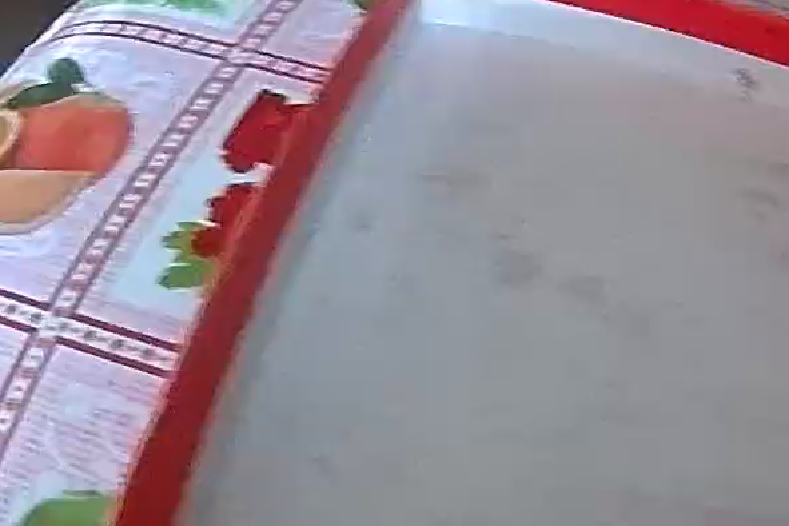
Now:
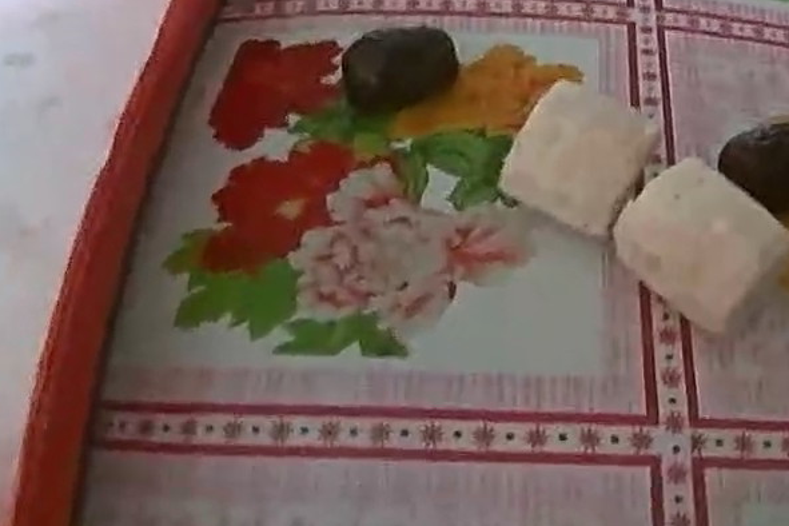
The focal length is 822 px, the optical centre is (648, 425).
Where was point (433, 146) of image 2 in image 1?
out of view
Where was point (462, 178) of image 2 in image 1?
out of view
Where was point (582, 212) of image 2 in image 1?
out of view
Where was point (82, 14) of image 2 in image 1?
out of view
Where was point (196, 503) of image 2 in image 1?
out of view
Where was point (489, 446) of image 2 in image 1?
out of view
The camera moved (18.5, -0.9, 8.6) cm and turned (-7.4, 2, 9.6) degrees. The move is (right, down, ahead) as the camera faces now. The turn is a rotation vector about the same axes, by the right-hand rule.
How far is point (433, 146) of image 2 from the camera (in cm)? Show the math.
In image 1: out of view, so can't triangulate
Depth by eye ≈ 16.7 cm
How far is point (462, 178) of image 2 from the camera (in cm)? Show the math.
In image 1: out of view, so can't triangulate
Depth by eye ≈ 16.5 cm
